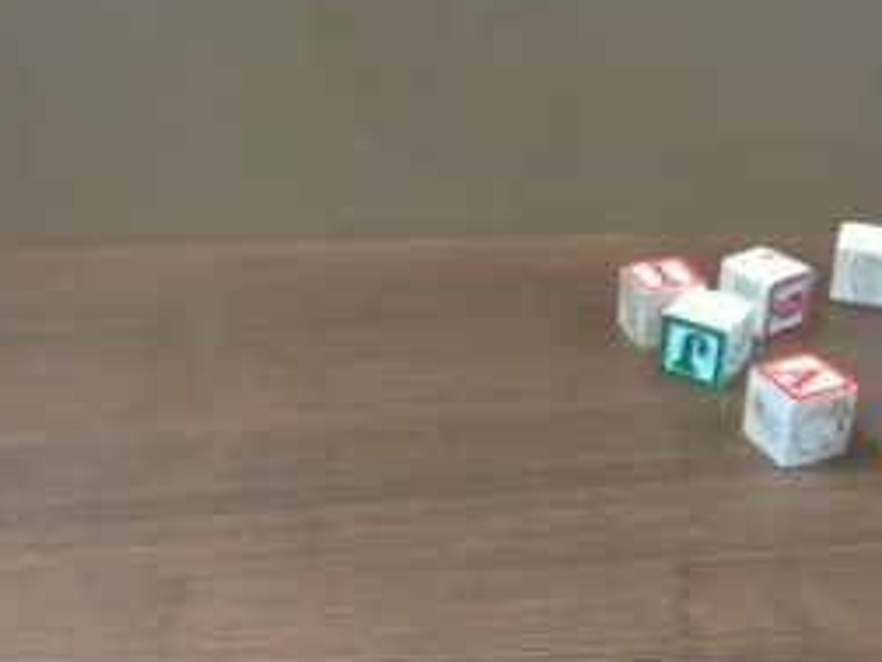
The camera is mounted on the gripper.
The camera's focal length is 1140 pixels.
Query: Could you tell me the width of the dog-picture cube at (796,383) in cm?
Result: 3.9 cm
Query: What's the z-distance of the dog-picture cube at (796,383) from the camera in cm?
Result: 42.8 cm
